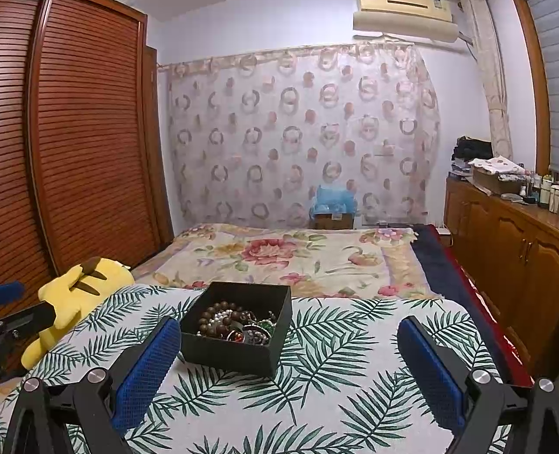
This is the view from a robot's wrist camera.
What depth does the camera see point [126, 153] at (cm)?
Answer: Looks like 116.3 centimeters.
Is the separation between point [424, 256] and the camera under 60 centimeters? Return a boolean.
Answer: False
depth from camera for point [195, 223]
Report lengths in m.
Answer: Roughly 2.429 meters.
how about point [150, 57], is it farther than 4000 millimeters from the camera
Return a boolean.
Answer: False
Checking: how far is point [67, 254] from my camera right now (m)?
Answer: 0.795 meters from the camera.
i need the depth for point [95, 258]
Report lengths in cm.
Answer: Its depth is about 72.7 centimeters.
